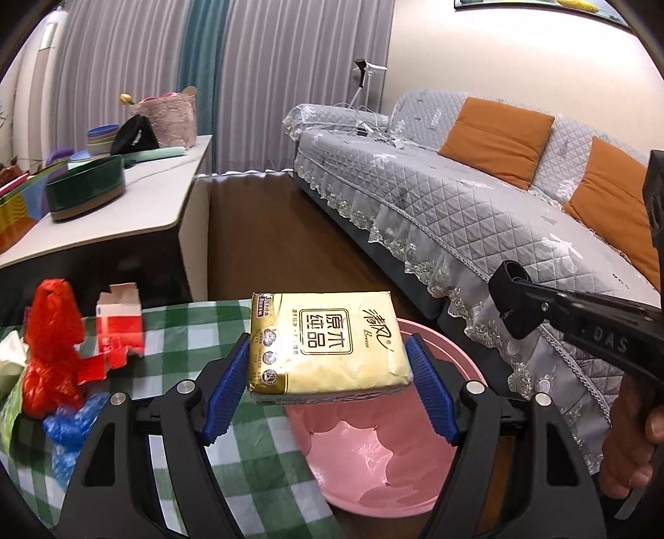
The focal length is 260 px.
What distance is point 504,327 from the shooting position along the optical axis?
42.8 cm

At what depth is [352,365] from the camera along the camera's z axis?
0.329 ft

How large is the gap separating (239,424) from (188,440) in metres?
0.136

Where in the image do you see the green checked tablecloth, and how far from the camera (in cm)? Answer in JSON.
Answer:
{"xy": [174, 328], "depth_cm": 22.3}

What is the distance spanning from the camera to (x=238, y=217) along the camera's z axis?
3.982ft

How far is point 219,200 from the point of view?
141.6 cm

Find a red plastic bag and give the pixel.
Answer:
(50, 348)

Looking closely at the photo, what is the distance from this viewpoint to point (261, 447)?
0.481 ft

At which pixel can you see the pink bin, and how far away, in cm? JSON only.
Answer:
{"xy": [374, 460], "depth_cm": 37.1}

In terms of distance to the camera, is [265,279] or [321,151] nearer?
[265,279]

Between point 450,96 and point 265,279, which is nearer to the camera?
point 265,279

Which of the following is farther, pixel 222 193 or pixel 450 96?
pixel 222 193

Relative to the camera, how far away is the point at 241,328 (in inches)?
9.52

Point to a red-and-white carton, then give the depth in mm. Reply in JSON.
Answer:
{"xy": [118, 328], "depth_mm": 183}

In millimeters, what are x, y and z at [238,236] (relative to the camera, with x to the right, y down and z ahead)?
(-408, -150, 1058)

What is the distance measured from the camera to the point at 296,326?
10.8 cm

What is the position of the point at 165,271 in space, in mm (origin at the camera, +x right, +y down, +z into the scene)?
(-176, 1, 229)

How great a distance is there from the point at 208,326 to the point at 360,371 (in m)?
0.194

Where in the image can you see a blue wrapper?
[68, 423]

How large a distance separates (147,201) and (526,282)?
388 mm

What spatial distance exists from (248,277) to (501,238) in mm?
738

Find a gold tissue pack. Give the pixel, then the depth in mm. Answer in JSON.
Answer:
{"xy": [328, 344], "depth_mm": 105}

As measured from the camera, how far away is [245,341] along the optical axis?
103 millimetres
